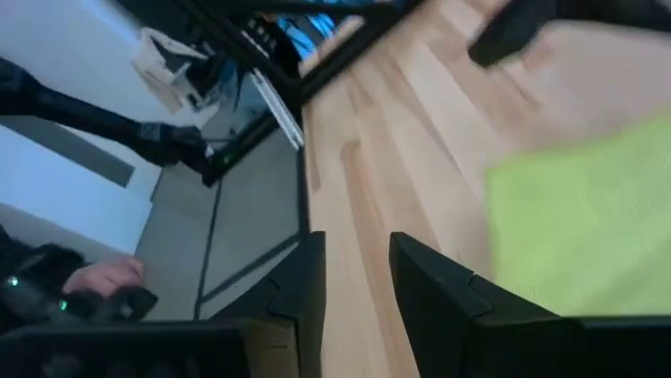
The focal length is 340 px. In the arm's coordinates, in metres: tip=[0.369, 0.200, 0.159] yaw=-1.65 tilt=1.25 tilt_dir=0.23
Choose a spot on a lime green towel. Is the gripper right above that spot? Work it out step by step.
Lime green towel: at (581, 197)
Spot straight below the gripper: (544, 367)
Error right in the picture ≈ 0.064 m
Error up in the picture ≈ 0.095 m
Picture right, in the arm's axes = (cos(yaw), sin(yaw)) = (cos(-1.65), sin(-1.65)) = (-0.079, -0.997)
Picture up, in the arm's axes = (-sin(yaw), cos(yaw)) = (0.997, -0.079)
Move = error right * picture right + error up * picture up = 0.064 * (-0.079, -0.997) + 0.095 * (0.997, -0.079) = (0.090, -0.071) m
Target = tip + move = (0.369, 0.200) + (0.090, -0.071) = (0.459, 0.129) m
Length of the move = sqrt(0.090^2 + (-0.071)^2) = 0.115 m
Lined up (within 0.02 m)? 0.115 >= 0.02, so no
